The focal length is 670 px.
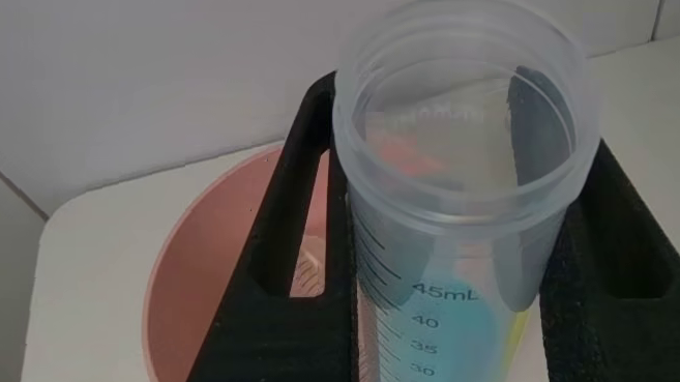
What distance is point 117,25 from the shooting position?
0.326 metres

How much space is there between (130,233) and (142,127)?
67 mm

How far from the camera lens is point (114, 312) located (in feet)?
1.297

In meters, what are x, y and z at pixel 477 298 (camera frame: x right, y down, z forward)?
(0.020, 0.016, 0.100)

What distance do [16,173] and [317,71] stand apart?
189 millimetres

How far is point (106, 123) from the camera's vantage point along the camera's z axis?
0.384 meters

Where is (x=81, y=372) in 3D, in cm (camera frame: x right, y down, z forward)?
(-13.9, 9.6, 38.1)

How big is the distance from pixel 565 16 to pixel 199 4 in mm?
208

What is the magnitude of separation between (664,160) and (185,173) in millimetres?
287

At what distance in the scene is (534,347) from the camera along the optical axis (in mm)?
327

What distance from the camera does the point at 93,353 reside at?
0.385m

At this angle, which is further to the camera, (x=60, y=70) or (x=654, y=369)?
(x=60, y=70)

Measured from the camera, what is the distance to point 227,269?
1.101ft

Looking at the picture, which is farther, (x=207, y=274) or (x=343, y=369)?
(x=207, y=274)

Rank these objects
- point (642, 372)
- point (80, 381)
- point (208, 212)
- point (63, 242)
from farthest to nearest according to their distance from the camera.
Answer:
point (63, 242)
point (80, 381)
point (208, 212)
point (642, 372)

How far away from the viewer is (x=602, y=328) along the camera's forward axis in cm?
7.3

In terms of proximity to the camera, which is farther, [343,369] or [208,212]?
[208,212]

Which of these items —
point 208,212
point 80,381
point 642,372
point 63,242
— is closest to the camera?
point 642,372

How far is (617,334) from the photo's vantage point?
0.238ft

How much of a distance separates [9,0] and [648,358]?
1.034ft

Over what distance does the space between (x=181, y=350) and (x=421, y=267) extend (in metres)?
0.229

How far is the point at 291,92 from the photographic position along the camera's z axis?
39.0 centimetres

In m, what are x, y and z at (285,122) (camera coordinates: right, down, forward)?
(-0.033, -0.043, 0.413)
